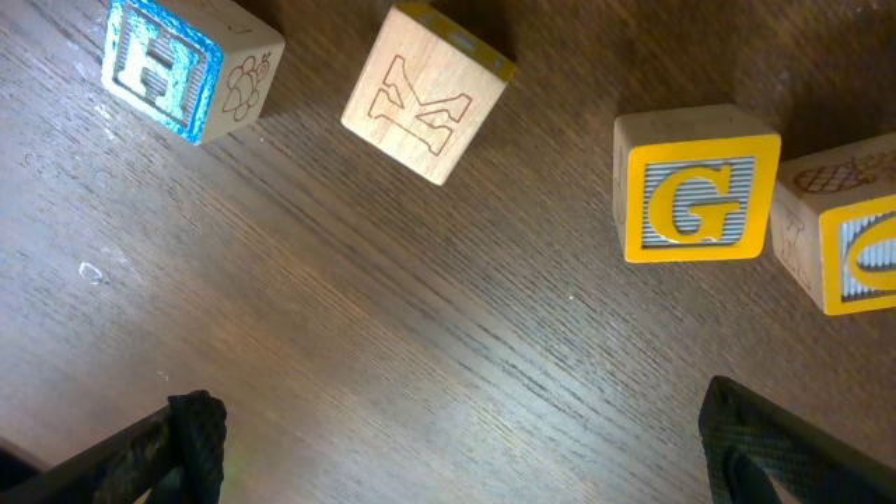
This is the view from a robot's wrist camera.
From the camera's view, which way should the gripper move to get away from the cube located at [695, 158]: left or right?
Left.

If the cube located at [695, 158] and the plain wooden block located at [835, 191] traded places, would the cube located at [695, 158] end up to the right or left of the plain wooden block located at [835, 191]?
Right.

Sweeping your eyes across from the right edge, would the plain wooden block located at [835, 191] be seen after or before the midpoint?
Before.

